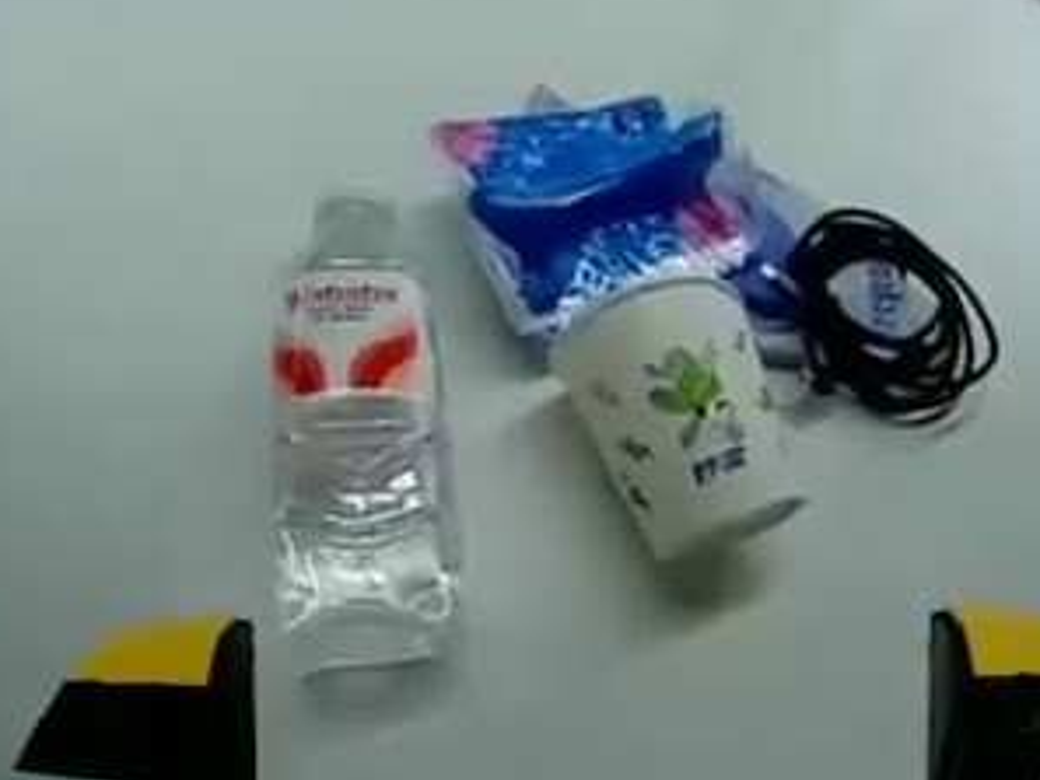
Teleop here, how wide is the paper cup at (660, 369) so I can set the jaws in inches? Digits only.
2.3
how long is the paper cup at (660, 369) actually, not in the image
Report lengths in inches. Digits only.
3.4
